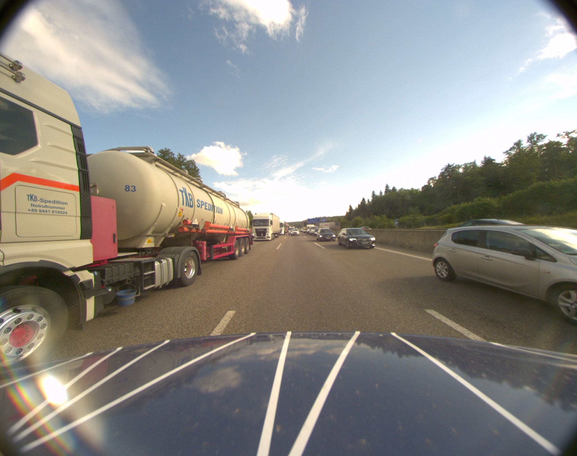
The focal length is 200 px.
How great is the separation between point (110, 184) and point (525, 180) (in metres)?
95.7

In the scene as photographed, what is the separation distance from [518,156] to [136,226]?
95642mm

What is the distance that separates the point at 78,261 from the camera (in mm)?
2788

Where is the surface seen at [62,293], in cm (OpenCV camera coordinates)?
(-311, 86, 277)

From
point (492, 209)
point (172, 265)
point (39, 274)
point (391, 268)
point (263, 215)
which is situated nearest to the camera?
point (39, 274)

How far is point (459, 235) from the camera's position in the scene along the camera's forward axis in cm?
497

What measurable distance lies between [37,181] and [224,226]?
285 inches

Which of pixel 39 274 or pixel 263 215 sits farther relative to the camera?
pixel 263 215

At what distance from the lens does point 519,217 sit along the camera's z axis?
30.9 m

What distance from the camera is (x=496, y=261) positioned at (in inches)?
155

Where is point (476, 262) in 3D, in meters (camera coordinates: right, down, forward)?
(4.00, 0.68, 4.33)

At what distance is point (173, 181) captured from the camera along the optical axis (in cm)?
617

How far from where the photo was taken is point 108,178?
4.32 m

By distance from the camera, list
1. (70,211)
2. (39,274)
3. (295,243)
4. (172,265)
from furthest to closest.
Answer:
1. (295,243)
2. (172,265)
3. (70,211)
4. (39,274)

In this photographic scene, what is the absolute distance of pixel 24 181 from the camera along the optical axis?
2259 mm

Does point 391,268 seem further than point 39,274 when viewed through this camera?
Yes

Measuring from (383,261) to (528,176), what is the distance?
8548 cm

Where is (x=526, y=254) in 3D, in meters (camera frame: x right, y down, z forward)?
(4.91, 0.50, 4.21)

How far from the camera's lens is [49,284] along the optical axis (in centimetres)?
259

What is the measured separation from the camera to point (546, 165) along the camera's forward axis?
68931mm

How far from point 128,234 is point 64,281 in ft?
6.72

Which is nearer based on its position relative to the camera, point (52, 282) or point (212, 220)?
point (52, 282)

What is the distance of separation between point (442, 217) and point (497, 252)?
2266 inches
